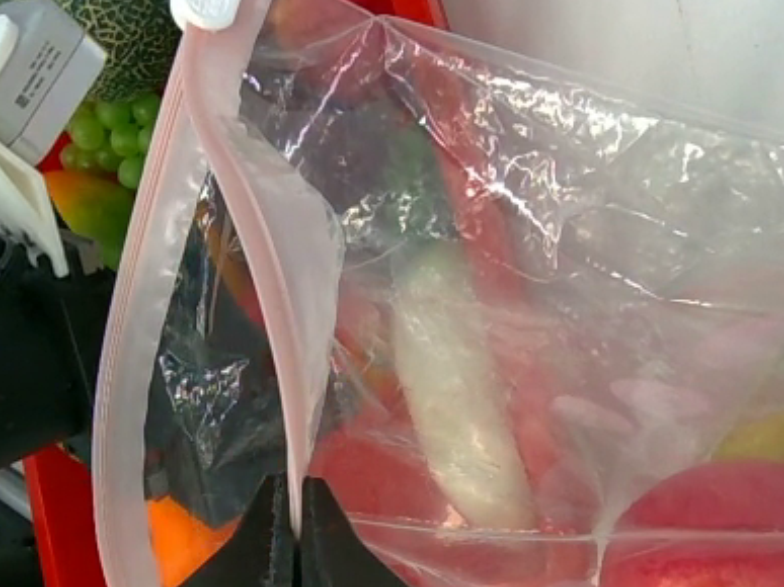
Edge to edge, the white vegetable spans 0.038 metres.
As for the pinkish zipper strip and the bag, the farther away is the bag.
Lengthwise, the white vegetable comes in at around 0.112 metres.
